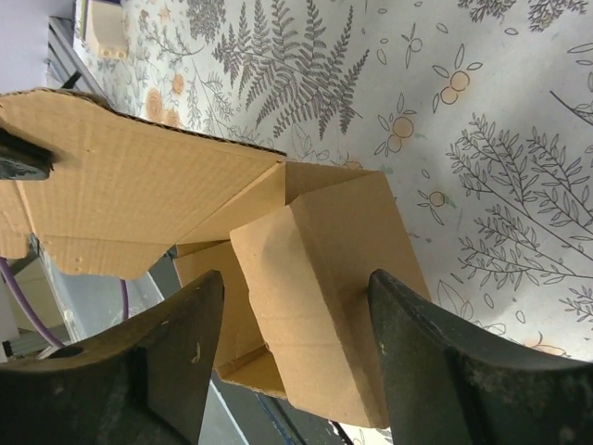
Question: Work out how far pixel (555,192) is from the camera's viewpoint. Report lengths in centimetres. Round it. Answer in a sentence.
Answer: The camera's distance to pixel (555,192) comes out to 17 cm.

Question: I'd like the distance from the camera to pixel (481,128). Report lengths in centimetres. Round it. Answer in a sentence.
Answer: Seen from the camera, pixel (481,128) lies at a depth of 19 cm.

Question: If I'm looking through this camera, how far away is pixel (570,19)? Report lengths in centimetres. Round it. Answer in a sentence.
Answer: The camera sees pixel (570,19) at a depth of 16 cm.

